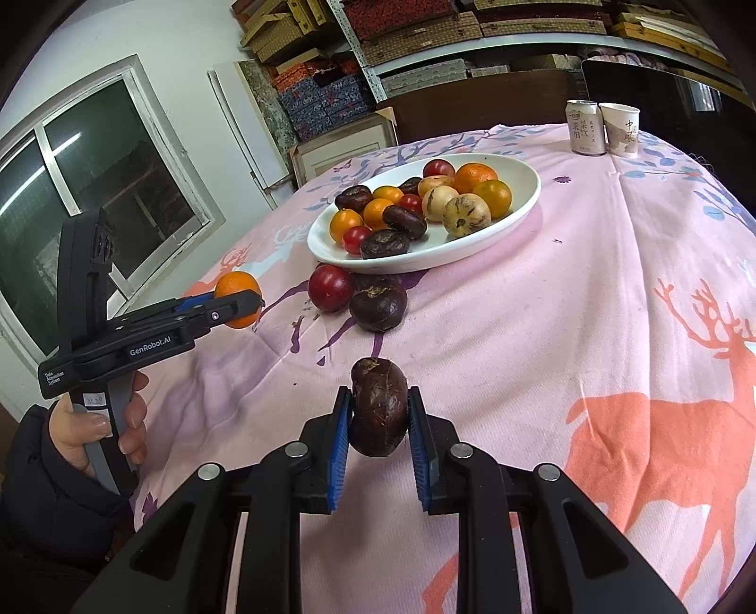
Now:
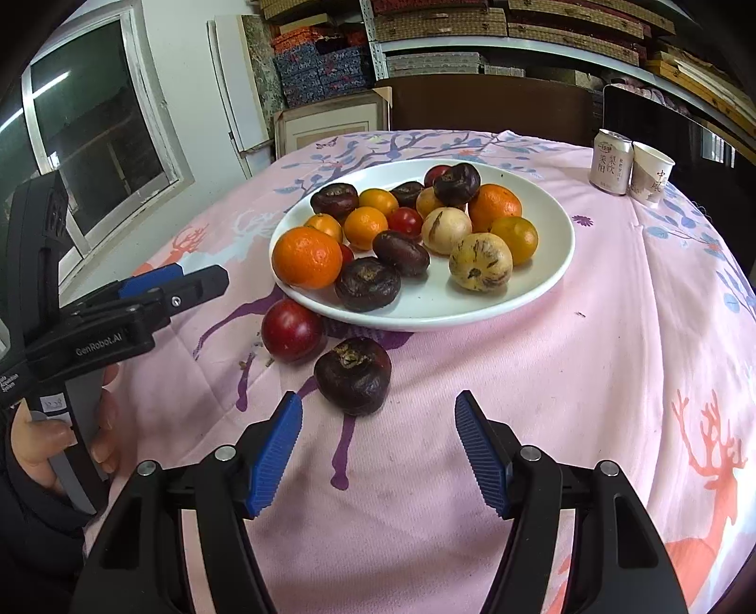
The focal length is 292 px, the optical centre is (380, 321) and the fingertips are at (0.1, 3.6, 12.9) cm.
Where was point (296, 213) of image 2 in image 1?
[324, 216]
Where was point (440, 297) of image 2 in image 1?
[439, 244]
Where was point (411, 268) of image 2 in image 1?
[414, 229]
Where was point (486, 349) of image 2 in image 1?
[480, 275]
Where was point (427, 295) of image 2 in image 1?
[429, 245]
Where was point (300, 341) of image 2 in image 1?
[338, 290]
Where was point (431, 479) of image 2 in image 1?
[444, 362]
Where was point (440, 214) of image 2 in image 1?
[432, 191]
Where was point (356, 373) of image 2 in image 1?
[379, 298]
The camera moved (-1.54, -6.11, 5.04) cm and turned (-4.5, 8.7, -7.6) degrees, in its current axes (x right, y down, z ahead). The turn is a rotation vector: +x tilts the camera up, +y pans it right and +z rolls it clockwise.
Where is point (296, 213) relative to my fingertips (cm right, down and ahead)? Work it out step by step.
Match in image 1: (324, 216)
Lens distortion: small
Without the rotation = (324, 216) rotated by (4.5, -8.7, 7.6) degrees = (291, 174)
Parallax in y = 174 - 213 = -39 px
Pixels from centre = 174 - 321 = -147 px
Depth = (focal length * move down - pixels from centre * move ahead) / parallax = (292 * (-6.11) - (-147) * 5.04) / (-39) = (-1784.12 - (-740.88)) / (-39) = -1043.24 / (-39) = 26.7 cm
Right of the camera ~ -8.3 cm
Down from the camera ~ -10.8 cm
From the fingertips = (right, down, depth) - fingertips = (-8.3, -10.8, 26.7) - (0.1, 3.6, 12.9) = (-8.4, -14.4, 13.8) cm
If I closed now, would that point be between the fingertips? no
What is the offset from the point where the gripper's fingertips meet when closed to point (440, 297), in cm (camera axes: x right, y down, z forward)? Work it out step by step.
Match in image 1: (439, 244)
Lens distortion: small
Without the rotation = (439, 244) rotated by (4.5, -8.7, 7.6) degrees = (406, 227)
Parallax in y = 227 - 297 = -70 px
Pixels from centre = 227 - 321 = -94 px
Depth = (focal length * move down - pixels from centre * move ahead) / parallax = (292 * (-6.11) - (-94) * 5.04) / (-70) = (-1784.12 - (-473.76)) / (-70) = -1310.36 / (-70) = 18.7 cm
Right of the camera = (x - centre x) * depth / focal length = (440 - 380) * 18.7 / 292 = 3.8 cm
Down from the camera = (y - centre y) * depth / focal length = (297 - 321) * 18.7 / 292 = -1.5 cm
From the fingertips = (right, down, depth) - fingertips = (3.8, -1.5, 18.7) - (0.1, 3.6, 12.9) = (3.7, -5.1, 5.8) cm
If I closed now, would that point be between the fingertips? no
